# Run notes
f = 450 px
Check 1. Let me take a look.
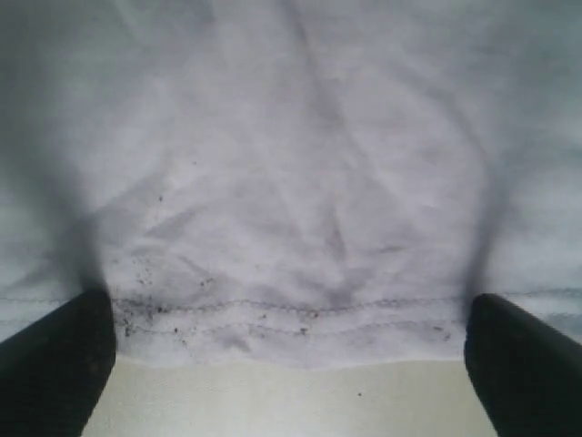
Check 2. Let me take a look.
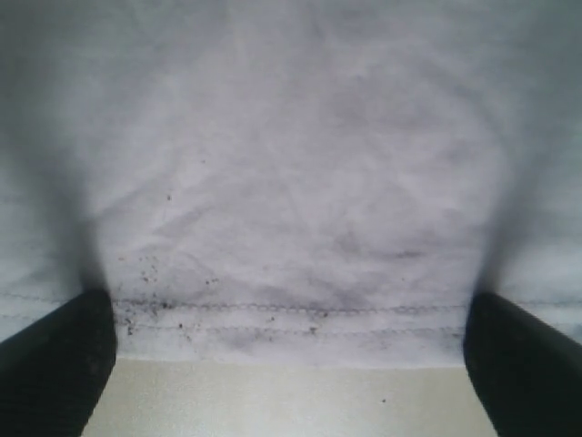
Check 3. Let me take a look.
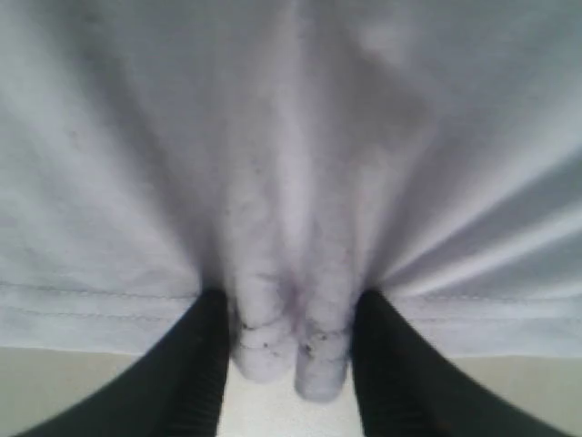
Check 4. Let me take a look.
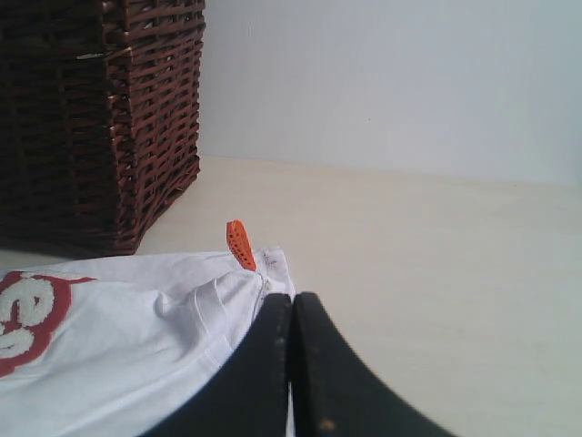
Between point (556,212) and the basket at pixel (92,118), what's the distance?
0.596m.
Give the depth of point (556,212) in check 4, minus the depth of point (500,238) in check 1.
0.508m.
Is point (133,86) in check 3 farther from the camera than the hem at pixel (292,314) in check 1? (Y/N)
N.
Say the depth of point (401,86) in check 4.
0.640m.
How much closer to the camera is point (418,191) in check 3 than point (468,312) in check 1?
0.023m.
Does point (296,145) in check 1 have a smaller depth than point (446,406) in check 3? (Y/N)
N.
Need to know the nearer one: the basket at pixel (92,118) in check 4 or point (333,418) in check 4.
Point (333,418) in check 4.
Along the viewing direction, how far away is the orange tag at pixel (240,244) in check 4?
0.390m.
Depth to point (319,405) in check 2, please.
0.130m.
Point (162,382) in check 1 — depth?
0.130m.
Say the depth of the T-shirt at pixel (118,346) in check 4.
0.345m.
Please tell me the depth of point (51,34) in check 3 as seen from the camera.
0.086m.
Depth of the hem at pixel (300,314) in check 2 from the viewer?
0.117m.
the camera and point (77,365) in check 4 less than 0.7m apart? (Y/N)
Y.
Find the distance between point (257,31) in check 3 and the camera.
0.087m.
